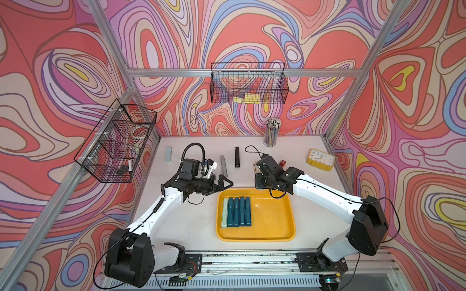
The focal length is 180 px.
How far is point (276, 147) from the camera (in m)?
1.175
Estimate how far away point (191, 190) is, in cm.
63.2
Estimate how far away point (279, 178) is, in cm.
59.2
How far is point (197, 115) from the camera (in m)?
1.145
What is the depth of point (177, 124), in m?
1.195
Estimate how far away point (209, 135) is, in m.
1.267
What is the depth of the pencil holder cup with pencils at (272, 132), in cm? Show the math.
Real size ≈ 20.8 cm
Opposite edges: (268, 148), (275, 116)
Size in pixels = √((275 - 268)² + (148 - 116)²) = 33 px
Distance = focal length · real size / size in pixels = 180 · 20.8 / 33 = 113.5 cm
